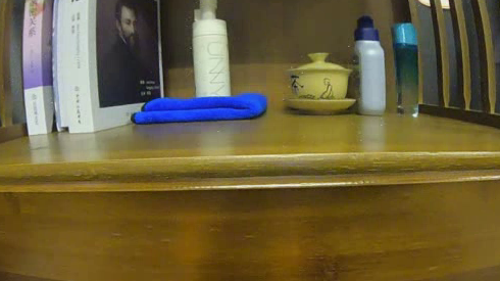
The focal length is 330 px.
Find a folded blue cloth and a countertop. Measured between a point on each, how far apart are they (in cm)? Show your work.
Folded blue cloth: at (202, 108), depth ~ 34.0 cm
Countertop: at (340, 150), depth ~ 14.9 cm
Offset in the image plane ~ 10.7 cm
Depth offset = 34.0 - 14.9 = 19.1 cm
Total distance = sqrt(offset in the image plane**2 + depth offset**2) = sqrt(10.7**2 + 19.1**2) = 21.9 cm
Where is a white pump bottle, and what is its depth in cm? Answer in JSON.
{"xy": [210, 48], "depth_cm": 37.1}
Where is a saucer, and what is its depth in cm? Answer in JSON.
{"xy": [321, 105], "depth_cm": 35.6}
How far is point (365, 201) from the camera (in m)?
0.135
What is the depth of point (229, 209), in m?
0.142
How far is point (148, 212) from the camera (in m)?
0.147
